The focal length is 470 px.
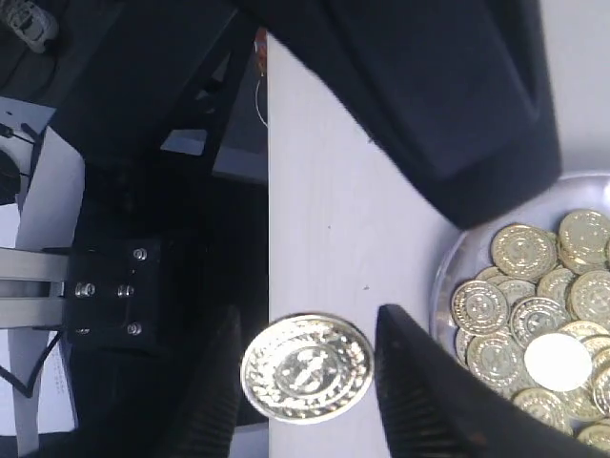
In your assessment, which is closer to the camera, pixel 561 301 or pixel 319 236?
pixel 561 301

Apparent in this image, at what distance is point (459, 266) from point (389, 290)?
1.93 inches

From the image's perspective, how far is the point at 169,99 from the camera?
0.45 meters

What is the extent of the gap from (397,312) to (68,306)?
0.23 m

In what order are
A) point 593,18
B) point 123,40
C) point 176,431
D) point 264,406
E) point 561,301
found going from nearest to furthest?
point 176,431, point 264,406, point 561,301, point 593,18, point 123,40

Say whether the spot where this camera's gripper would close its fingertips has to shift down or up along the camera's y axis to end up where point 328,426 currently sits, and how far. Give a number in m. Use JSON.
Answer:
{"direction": "down", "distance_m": 0.109}

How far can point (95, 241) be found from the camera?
0.32 m

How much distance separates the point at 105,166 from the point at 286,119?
0.20 metres

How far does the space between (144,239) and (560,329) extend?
276 mm

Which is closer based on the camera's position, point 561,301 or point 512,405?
point 512,405

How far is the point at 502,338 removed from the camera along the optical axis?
11.64 inches

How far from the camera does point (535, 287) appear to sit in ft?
0.97

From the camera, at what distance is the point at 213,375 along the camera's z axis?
88 mm

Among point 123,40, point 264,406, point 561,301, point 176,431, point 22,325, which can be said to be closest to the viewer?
point 176,431

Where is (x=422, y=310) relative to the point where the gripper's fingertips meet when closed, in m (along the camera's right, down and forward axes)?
(0.078, 0.033, 0.193)

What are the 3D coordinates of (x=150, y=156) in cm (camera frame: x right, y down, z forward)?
(-15.3, -5.4, 47.4)

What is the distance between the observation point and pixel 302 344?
0.11 m

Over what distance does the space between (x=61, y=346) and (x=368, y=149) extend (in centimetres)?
25.8

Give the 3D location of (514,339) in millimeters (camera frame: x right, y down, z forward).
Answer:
(131, 80, 294)

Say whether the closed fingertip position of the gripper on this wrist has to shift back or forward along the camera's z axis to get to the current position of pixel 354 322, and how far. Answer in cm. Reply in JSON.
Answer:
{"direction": "forward", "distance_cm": 20.3}

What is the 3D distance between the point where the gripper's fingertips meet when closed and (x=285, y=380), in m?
0.01

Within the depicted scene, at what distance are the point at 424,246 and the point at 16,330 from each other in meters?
0.25

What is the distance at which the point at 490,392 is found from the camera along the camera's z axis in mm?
79

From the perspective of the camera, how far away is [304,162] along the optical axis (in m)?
0.35

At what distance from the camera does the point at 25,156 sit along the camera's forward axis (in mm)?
468

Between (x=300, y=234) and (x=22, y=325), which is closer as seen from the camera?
(x=22, y=325)

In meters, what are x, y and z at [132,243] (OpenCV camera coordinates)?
(-0.119, 0.023, 0.332)
